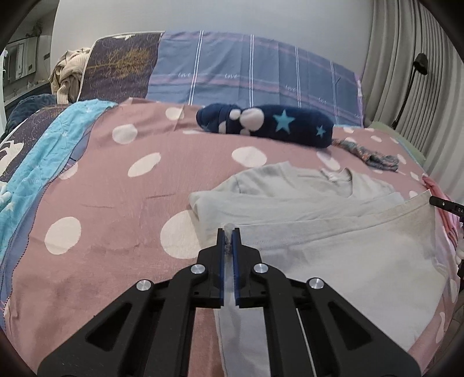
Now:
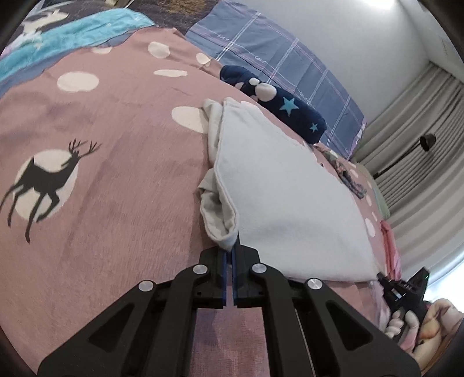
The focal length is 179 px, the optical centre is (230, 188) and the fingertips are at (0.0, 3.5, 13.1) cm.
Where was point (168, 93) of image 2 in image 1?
[148, 208]
